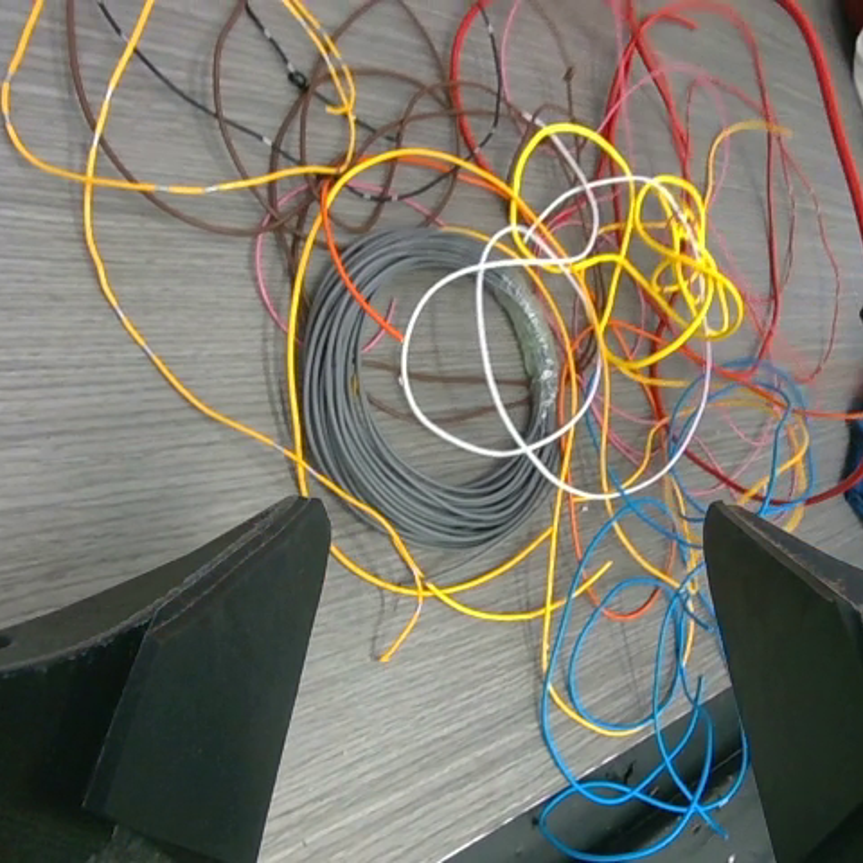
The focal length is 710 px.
the grey coil at [439, 513] lateral displacement from the gripper axis:
2.9 cm to the left
the grey coil at [439, 513] ahead of fingertips along the gripper's axis:
6.1 cm
